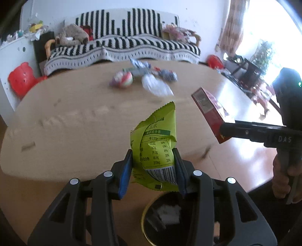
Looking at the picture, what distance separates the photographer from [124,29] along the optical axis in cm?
106.3

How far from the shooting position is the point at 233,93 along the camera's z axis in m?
0.458

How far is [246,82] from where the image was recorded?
1.226m

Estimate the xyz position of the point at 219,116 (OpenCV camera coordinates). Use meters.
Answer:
(0.096, -0.009, 0.144)

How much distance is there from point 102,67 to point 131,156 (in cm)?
49.9

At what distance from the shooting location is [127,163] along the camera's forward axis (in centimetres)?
9.4

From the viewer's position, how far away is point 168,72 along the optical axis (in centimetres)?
40.1

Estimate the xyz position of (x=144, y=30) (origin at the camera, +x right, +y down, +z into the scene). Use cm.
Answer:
(-9.0, -116.8, 114.1)

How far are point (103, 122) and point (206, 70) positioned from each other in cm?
65.1

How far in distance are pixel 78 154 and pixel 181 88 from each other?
0.373 m

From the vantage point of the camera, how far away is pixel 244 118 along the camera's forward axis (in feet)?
1.085

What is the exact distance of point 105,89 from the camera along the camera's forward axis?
13.46 inches

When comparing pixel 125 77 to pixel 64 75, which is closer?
pixel 125 77

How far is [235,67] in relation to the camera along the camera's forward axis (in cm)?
182.7

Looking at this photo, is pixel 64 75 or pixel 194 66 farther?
pixel 194 66

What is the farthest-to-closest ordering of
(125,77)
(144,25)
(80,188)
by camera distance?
(144,25) → (125,77) → (80,188)

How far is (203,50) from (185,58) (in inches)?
48.19
